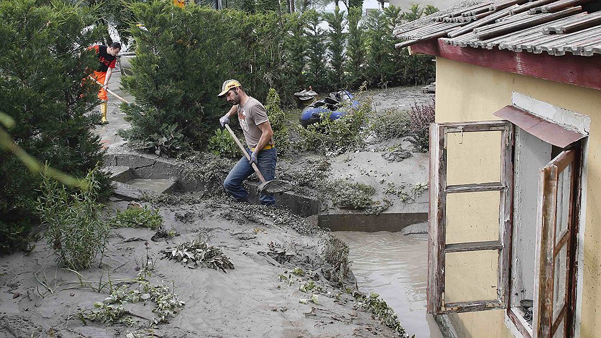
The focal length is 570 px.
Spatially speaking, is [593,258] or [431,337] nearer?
[593,258]

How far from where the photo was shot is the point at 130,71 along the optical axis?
10133 millimetres

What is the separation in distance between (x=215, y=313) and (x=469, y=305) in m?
2.15

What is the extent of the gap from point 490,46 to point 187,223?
4715mm

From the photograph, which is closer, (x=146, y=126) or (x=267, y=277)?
(x=267, y=277)

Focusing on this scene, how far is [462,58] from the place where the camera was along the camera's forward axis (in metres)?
4.89

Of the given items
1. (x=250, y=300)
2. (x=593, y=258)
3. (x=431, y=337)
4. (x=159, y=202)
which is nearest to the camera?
(x=593, y=258)

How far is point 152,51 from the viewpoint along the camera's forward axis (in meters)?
10.1

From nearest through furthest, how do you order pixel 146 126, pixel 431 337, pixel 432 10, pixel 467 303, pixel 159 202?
pixel 467 303 → pixel 431 337 → pixel 159 202 → pixel 146 126 → pixel 432 10

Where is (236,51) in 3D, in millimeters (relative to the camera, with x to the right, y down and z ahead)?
(-1376, -2520, 12289)

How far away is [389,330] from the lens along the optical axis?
210 inches

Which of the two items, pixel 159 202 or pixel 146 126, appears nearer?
pixel 159 202

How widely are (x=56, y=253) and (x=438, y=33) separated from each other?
407 cm

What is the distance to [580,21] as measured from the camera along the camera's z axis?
3295 mm

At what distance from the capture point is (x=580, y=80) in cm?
307

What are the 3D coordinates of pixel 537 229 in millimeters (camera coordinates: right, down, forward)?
(1390, 355, 3367)

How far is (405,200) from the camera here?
9.06 metres

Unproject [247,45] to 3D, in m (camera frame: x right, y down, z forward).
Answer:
(-1.18, -2.75, 12.76)

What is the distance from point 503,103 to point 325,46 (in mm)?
13427

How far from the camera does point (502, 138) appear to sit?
4254 millimetres

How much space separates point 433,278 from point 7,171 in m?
4.12

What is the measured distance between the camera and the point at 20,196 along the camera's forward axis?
18.5 ft

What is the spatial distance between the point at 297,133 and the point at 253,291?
23.8ft
